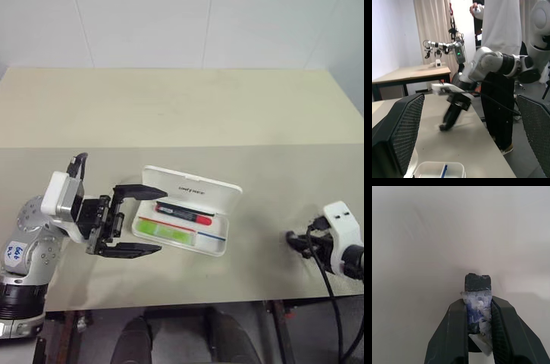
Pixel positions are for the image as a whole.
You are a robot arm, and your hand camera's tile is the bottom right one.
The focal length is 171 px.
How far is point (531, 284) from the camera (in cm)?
12.3
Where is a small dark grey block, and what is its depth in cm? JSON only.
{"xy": [478, 282], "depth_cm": 9.0}
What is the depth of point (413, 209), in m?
0.134
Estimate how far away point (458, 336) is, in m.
0.064
